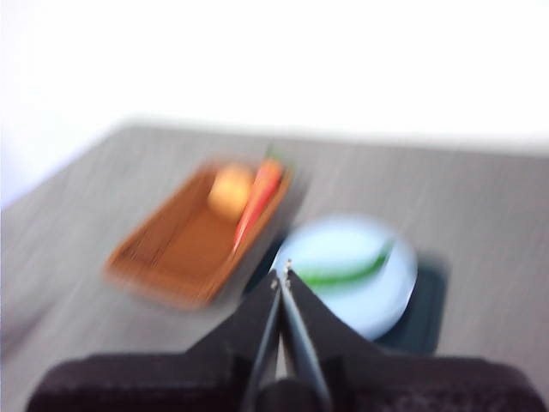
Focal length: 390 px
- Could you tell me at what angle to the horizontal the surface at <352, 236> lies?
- approx. 29 degrees
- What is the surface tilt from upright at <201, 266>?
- approx. 89 degrees
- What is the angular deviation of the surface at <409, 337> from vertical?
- approx. 88 degrees
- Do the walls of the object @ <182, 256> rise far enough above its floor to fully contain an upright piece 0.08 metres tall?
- no
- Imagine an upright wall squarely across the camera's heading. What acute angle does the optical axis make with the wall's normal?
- approx. 39 degrees
